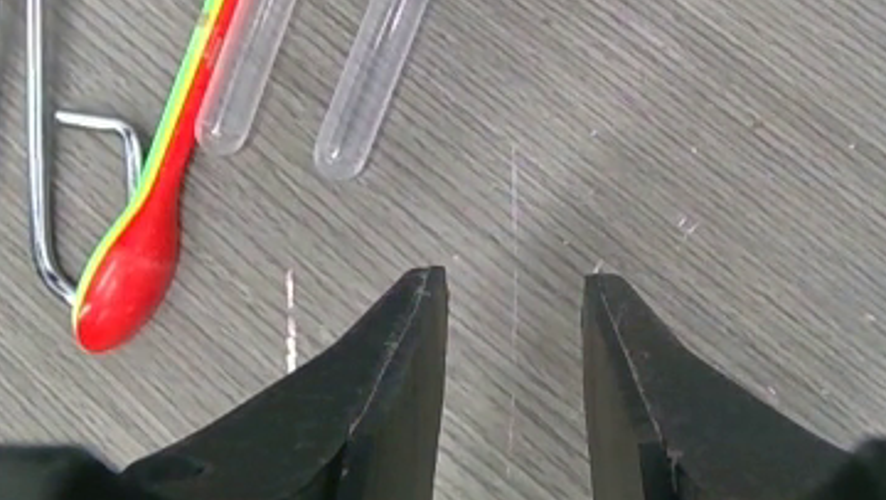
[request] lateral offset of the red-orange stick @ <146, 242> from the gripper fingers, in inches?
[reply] 3.4 to the left
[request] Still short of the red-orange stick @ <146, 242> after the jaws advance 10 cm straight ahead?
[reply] Nope.
